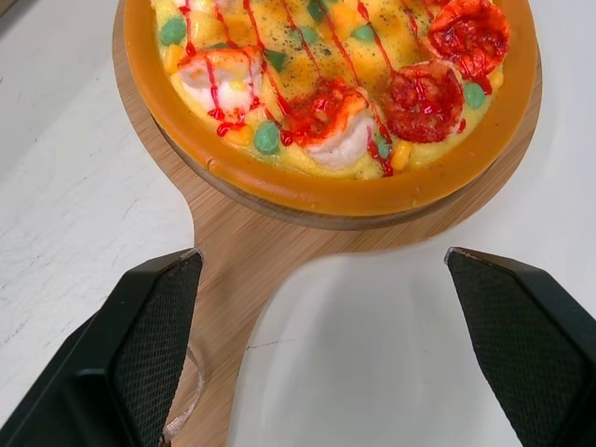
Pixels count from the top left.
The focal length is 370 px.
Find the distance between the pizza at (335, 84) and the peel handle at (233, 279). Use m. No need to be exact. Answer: ~0.08 m
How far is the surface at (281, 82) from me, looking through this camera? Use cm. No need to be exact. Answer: ~14 cm
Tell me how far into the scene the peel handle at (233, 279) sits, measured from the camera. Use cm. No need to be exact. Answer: ~14 cm
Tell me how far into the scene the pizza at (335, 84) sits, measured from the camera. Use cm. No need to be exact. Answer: ~14 cm
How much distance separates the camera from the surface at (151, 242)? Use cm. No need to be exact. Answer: ~15 cm
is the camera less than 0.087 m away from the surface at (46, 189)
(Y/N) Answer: N
